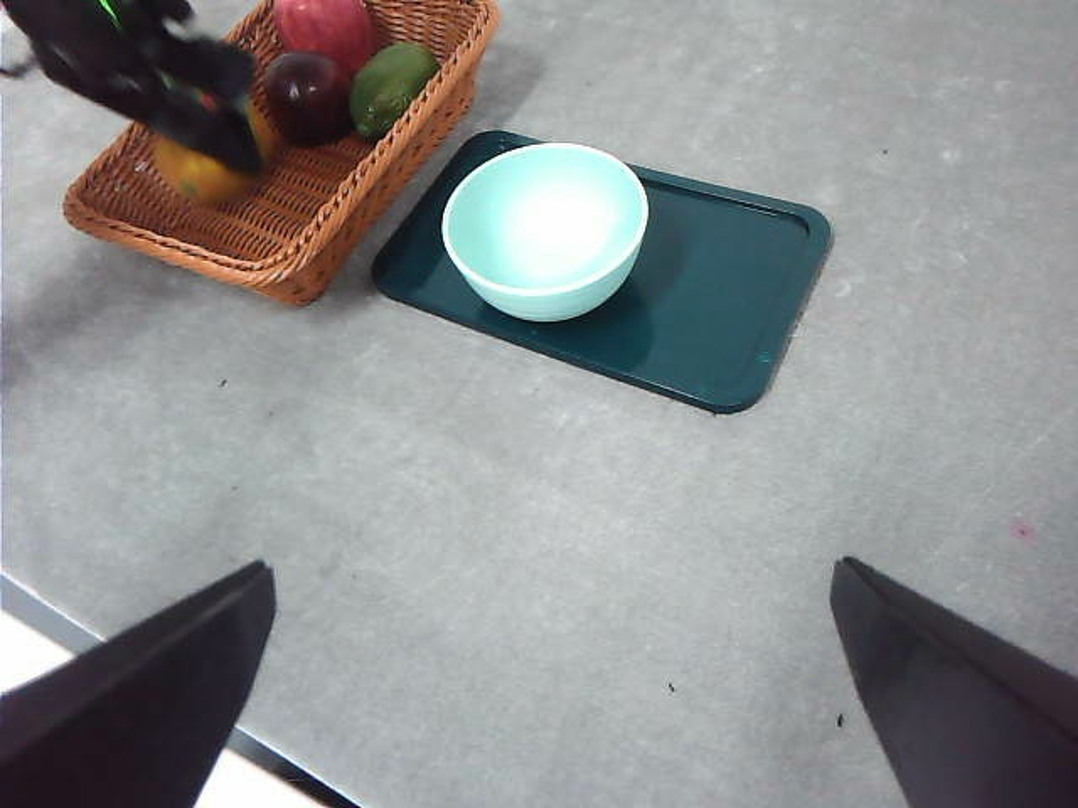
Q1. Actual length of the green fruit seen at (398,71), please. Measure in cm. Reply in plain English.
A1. Maybe 7.3 cm.

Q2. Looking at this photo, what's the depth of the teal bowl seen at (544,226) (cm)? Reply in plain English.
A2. I'd estimate 48.7 cm.

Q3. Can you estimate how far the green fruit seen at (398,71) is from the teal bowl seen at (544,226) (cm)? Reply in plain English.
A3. approx 15.3 cm

